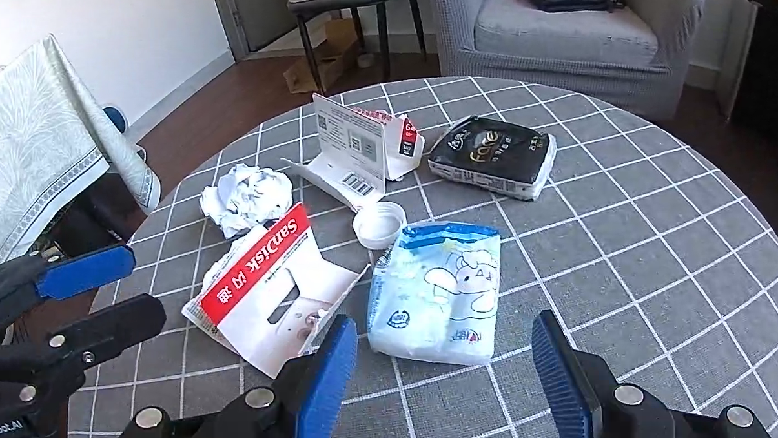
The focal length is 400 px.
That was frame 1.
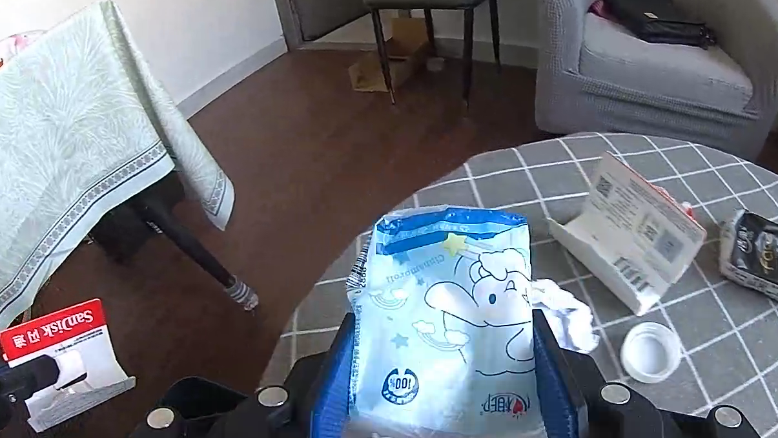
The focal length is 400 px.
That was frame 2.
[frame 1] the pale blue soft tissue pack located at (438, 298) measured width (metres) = 0.061
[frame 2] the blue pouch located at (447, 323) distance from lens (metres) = 0.114
